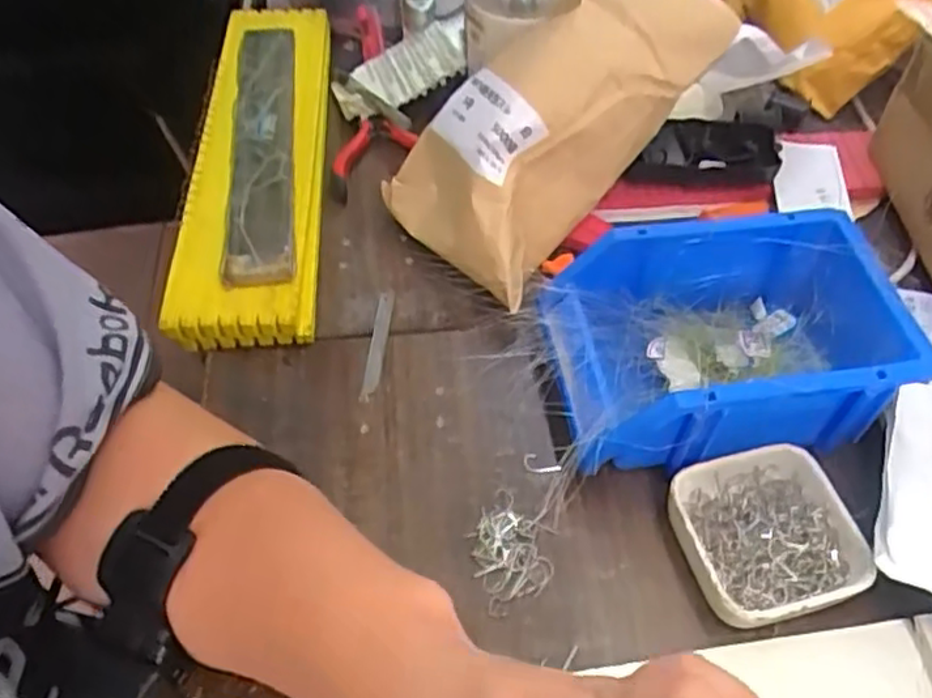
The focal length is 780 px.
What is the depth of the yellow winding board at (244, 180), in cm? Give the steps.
Opposite edges: (253, 9), (233, 349)
True span ≈ 24.9 cm
Span in pixels = sqrt((253 - 233)^2 + (349 - 9)^2) = 341 px
Distance from the camera = focal length * true span / span in pixels = 780 * 24.9 / 341 = 57.0 cm
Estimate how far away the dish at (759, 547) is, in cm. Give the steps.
Opposite edges: (729, 455), (800, 616)
True span ≈ 8.9 cm
Span in pixels = sqrt((800 - 729)^2 + (616 - 455)^2) = 176 px
Distance from the camera = focal length * true span / span in pixels = 780 * 8.9 / 176 = 39.4 cm
